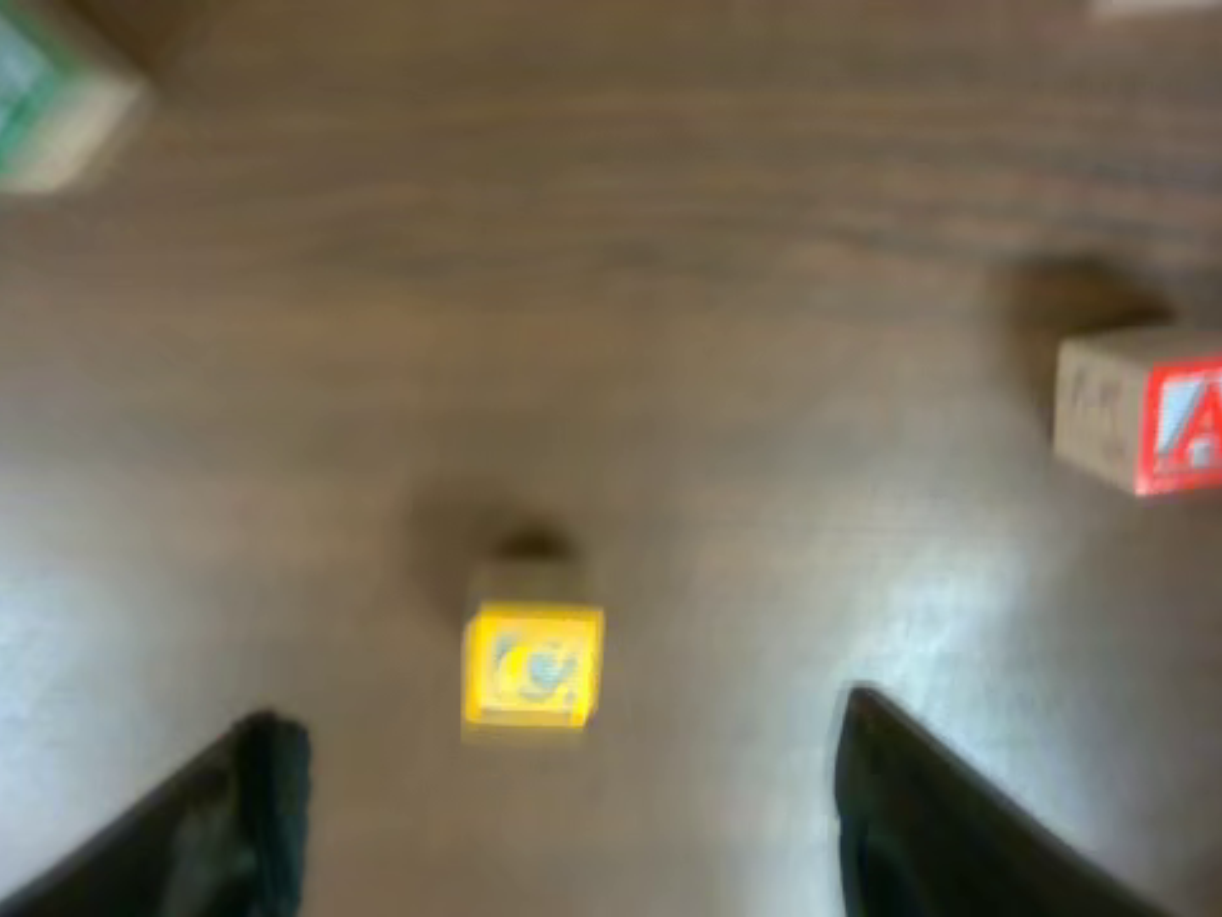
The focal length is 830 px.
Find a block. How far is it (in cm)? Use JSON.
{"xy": [1167, 390], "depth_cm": 16.5}
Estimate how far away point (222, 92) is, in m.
0.169
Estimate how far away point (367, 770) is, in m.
0.220
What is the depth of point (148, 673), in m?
0.209
